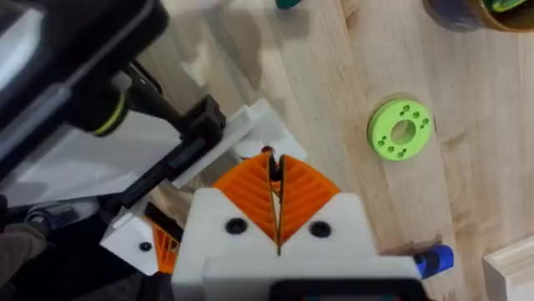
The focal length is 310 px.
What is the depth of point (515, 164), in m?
0.499
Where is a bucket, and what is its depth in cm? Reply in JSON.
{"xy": [460, 15], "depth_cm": 34.4}
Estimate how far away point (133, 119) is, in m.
0.187
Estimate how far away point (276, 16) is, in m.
0.365
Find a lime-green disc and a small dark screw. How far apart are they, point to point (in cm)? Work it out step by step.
Lime-green disc: at (399, 130), depth ≈ 44.1 cm
Small dark screw: at (319, 227), depth ≈ 10.7 cm
Offset in the image plane ≈ 17.6 cm
Depth offset = 44.1 - 10.7 = 33.4 cm
Straight-line distance = sqrt(offset in the image plane^2 + depth offset^2) = sqrt(17.6^2 + 33.4^2) = 37.8 cm
